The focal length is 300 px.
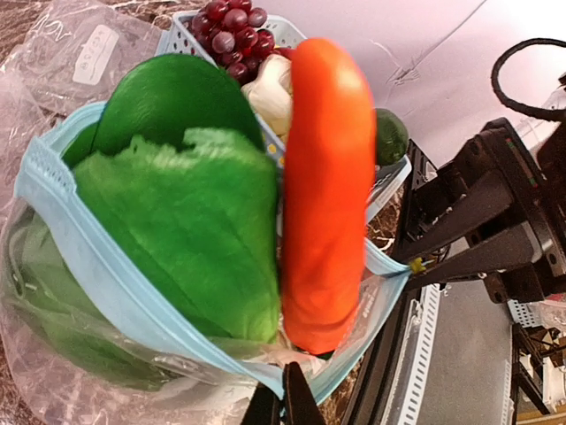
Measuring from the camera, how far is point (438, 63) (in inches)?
20.39

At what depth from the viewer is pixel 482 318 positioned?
19.32 inches

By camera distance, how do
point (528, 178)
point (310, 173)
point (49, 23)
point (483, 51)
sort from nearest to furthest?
point (310, 173), point (528, 178), point (49, 23), point (483, 51)

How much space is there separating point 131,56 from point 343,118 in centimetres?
35.1

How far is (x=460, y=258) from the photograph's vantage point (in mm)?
122

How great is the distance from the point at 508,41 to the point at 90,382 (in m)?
0.80

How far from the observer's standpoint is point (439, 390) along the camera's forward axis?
338 mm

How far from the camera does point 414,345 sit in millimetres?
349

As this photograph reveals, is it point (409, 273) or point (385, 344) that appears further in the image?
point (385, 344)

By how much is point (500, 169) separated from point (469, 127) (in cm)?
58.3

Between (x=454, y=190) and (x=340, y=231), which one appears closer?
(x=340, y=231)

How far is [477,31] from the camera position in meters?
0.43

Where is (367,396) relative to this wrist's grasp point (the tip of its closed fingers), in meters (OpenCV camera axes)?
(0.098, 0.144, 0.187)

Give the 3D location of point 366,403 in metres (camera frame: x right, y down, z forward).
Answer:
(0.098, 0.204, 0.274)

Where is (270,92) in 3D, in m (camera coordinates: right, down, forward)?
(-0.005, -0.112, 0.267)

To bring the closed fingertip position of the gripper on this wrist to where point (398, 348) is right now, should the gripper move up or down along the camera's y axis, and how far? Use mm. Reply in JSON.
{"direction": "down", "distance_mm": 114}

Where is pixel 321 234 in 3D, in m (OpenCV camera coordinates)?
(0.014, 0.006, 0.093)

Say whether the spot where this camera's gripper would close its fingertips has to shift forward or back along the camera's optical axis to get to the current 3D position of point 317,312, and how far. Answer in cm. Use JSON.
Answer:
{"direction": "forward", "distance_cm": 2.7}

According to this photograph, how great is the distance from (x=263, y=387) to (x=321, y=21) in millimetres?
685

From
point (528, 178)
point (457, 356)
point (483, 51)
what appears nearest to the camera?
point (528, 178)

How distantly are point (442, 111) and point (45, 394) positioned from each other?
774mm

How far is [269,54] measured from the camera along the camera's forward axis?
0.26 m

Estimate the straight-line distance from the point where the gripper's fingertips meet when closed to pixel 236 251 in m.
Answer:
0.04

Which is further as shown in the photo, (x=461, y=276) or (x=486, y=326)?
(x=486, y=326)

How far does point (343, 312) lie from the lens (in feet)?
0.40

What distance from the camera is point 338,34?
57.0cm
